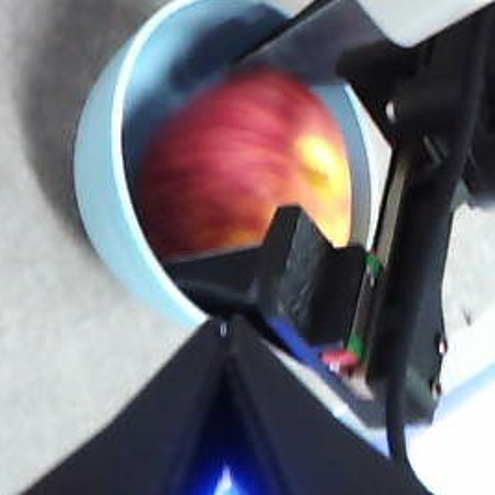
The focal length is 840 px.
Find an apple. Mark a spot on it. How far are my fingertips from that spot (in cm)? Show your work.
Where the fingertips would meet: pixel (230, 377), depth ≈ 12.3 cm
Apple: pixel (253, 147), depth ≈ 26.3 cm
Ahead = object depth - fingertip depth = 26.3 - 12.3 = 14.0 cm
Right of the fingertips ≈ 0.8 cm
Down from the fingertips ≈ -3.8 cm
Straight-line distance = sqrt(ahead^2 + right^2 + down^2) = sqrt(14.0^2 + 0.8^2 + (-3.8)^2) = 14.5 cm
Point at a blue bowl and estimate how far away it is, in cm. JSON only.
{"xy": [182, 49], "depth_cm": 28.4}
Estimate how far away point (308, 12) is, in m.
0.263
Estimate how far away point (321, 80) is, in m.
0.285
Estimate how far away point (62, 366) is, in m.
0.289
